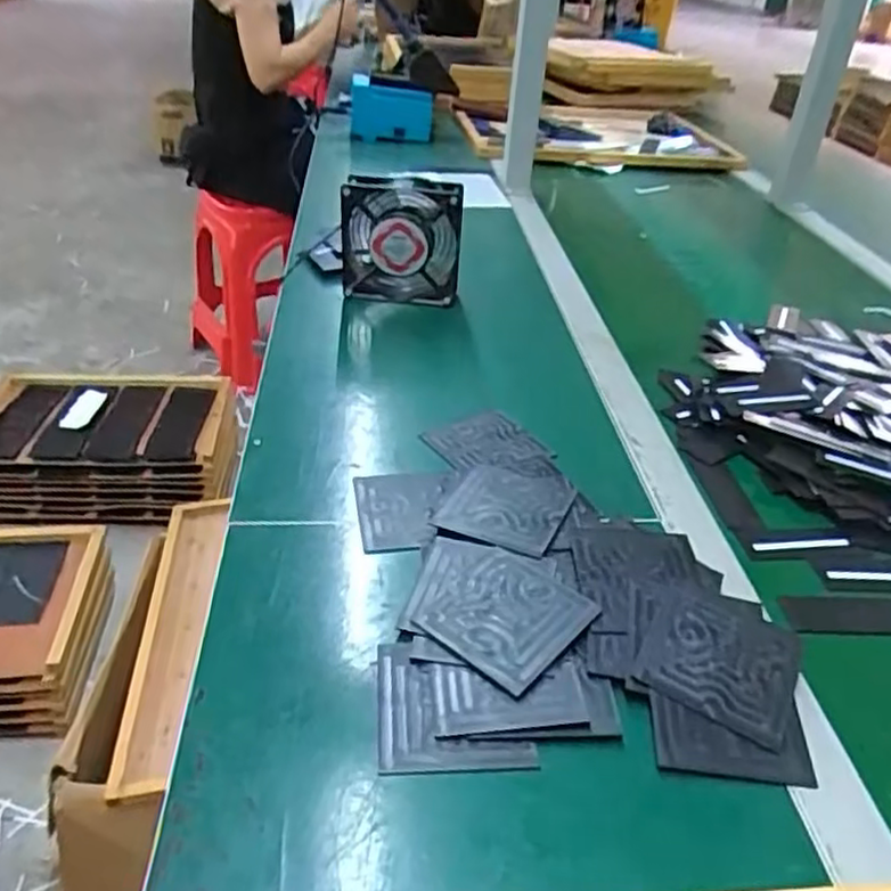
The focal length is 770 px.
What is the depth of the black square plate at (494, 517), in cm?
52.5
